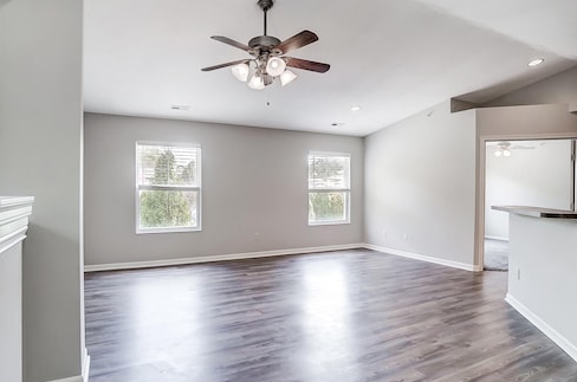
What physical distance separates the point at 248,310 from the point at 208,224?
2.62 m

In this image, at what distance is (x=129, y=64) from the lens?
11.8ft

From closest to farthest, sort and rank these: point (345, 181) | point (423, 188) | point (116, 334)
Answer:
point (116, 334) < point (423, 188) < point (345, 181)

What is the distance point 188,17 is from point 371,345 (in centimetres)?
330

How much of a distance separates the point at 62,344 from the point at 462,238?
551 centimetres

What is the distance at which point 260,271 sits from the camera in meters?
5.11

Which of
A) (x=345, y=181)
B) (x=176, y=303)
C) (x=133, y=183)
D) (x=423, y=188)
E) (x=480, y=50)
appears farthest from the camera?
(x=345, y=181)

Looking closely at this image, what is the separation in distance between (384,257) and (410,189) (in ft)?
4.47

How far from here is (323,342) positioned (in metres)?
2.77

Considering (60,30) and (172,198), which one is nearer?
(60,30)

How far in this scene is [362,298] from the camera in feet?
12.9

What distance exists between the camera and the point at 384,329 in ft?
10.1

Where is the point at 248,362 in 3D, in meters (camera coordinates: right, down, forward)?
(-0.30, 1.27, 2.39)

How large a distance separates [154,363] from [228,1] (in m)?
3.00

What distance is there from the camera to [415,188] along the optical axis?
20.5ft

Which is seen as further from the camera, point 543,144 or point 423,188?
point 543,144

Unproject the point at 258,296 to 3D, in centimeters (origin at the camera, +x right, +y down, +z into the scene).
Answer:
(-38, 126, 389)

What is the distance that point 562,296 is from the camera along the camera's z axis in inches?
115

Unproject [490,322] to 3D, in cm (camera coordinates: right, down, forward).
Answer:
(193, 127, 332)

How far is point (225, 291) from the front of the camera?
4.04 metres

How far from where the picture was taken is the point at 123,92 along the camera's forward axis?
14.0 feet

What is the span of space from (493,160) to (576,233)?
6988 mm
